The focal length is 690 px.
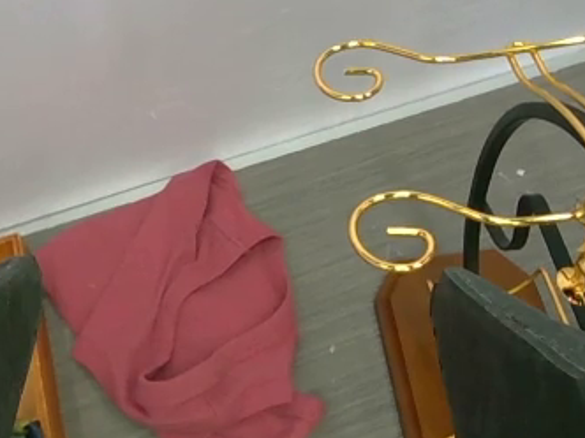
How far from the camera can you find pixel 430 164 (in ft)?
2.271

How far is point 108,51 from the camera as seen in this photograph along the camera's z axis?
1.827 ft

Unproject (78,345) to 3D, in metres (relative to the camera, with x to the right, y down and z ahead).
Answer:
(-0.181, 0.107, 0.576)

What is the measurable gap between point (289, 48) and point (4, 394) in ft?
1.779

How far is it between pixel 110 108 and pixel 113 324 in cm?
19.1

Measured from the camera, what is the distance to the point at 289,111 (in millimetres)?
699

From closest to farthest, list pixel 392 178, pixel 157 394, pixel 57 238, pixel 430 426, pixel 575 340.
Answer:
pixel 575 340
pixel 157 394
pixel 430 426
pixel 57 238
pixel 392 178

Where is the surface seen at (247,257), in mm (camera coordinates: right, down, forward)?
(-41, 34, 620)

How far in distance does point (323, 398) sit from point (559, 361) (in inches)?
19.15

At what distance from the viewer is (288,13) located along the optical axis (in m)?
0.596

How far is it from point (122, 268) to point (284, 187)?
7.04 inches

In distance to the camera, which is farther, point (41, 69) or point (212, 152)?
point (212, 152)

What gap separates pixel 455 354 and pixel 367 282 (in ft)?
1.594

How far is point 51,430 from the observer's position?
1.671 feet

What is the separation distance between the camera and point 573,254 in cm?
63.5

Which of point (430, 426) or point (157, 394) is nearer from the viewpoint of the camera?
point (157, 394)

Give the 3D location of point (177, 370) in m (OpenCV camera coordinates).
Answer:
(-0.093, 0.121, 0.554)

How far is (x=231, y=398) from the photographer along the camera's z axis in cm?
53.7

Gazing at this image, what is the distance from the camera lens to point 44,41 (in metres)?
0.527

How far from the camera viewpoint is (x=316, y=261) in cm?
63.5

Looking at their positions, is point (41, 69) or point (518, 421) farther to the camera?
point (41, 69)

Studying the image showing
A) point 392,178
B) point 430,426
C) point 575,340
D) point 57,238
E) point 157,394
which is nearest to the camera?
point 575,340

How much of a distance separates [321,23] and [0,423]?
54.8 cm
